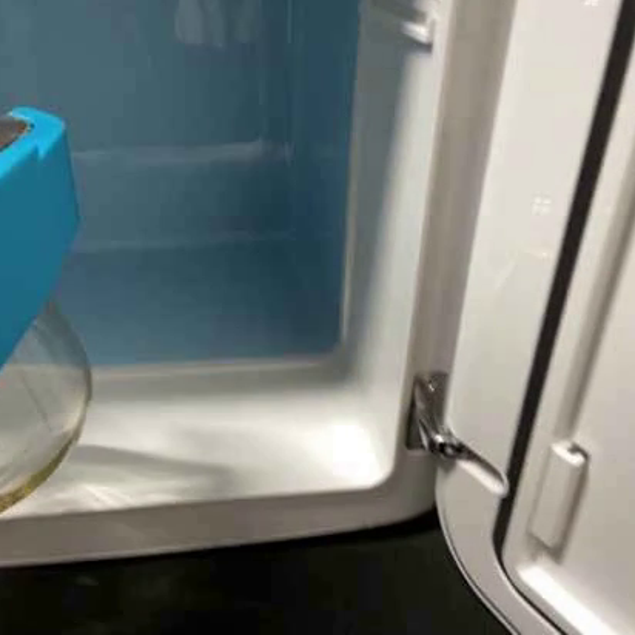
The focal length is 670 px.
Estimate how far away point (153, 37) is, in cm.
36.1
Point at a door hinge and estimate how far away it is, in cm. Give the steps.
Pixel: (432, 435)
Edges: (418, 377), (443, 456)
Size in the image = sqrt((443 - 418)^2 + (456 - 377)^2) = 83 px
True size ≈ 2.7 cm
Distance from the camera = focal length * true size / size in the image = 670 * 2.7 / 83 = 21.8 cm
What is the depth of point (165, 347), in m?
0.324
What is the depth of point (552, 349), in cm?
18.0
